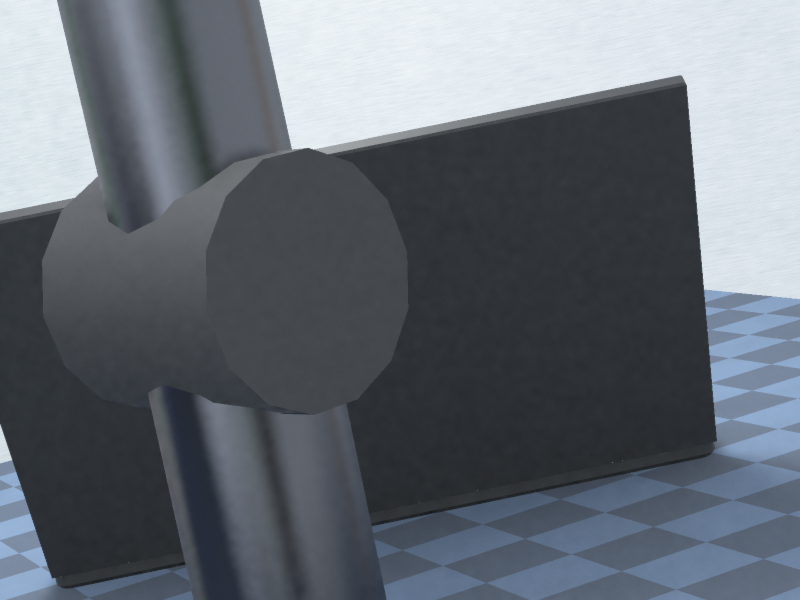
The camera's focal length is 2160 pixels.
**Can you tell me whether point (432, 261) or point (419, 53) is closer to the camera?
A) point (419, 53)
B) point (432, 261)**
B) point (432, 261)

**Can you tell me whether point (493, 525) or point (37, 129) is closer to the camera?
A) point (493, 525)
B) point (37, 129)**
A) point (493, 525)

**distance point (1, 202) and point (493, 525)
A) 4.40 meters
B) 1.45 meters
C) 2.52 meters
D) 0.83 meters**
C) 2.52 meters

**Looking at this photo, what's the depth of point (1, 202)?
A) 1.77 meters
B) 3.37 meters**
B) 3.37 meters

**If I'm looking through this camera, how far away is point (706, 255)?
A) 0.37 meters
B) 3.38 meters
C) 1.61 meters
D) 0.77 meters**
B) 3.38 meters

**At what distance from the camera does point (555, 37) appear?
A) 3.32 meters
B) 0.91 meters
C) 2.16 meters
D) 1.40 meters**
A) 3.32 meters

